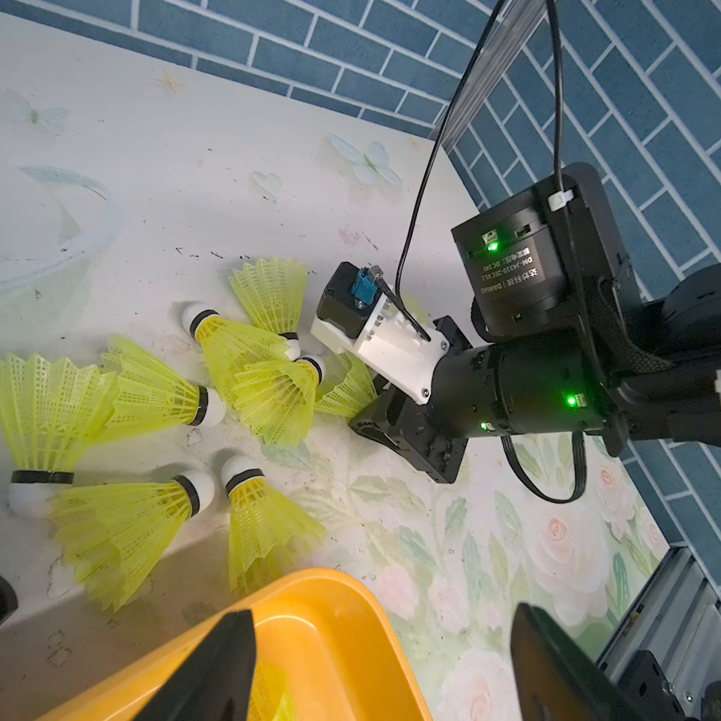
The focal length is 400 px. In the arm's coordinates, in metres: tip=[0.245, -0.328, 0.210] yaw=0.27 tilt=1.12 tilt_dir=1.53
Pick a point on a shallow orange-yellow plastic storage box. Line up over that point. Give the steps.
Shallow orange-yellow plastic storage box: at (325, 632)
Spot straight below the gripper: (201, 642)
Gap right in the image: about 0.074 m
Gap up in the image: about 0.006 m
Image right, in the arm's axes = (cos(yaw), sin(yaw)) = (cos(0.27), sin(0.27)) = (0.964, 0.267)
Image up, in the arm's axes = (-sin(yaw), cos(yaw)) = (-0.267, 0.964)
Move = gap right * image right + gap up * image up = 0.074 * (0.964, 0.267) + 0.006 * (-0.267, 0.964) = (0.070, 0.026) m
New position = tip + move = (0.245, -0.328) + (0.070, 0.026) = (0.315, -0.302) m
Distance to move = sqrt(0.070^2 + 0.026^2) = 0.075 m
Lined up already (within 0.02 m)? 0.075 >= 0.02, so no
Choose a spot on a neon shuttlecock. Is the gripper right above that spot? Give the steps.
Neon shuttlecock: at (53, 399)
Spot straight below the gripper: (201, 642)
Gap right in the image: about -0.106 m
Gap up in the image: about 0.100 m
Image right, in the arm's axes = (cos(yaw), sin(yaw)) = (cos(0.27), sin(0.27)) = (0.964, 0.267)
Image up, in the arm's axes = (-sin(yaw), cos(yaw)) = (-0.267, 0.964)
Move = gap right * image right + gap up * image up = -0.106 * (0.964, 0.267) + 0.100 * (-0.267, 0.964) = (-0.129, 0.068) m
New position = tip + move = (0.245, -0.328) + (-0.129, 0.068) = (0.116, -0.260) m
Distance to move = sqrt((-0.129)^2 + 0.068^2) = 0.146 m
Lined up (within 0.02 m)? 0.146 >= 0.02, so no
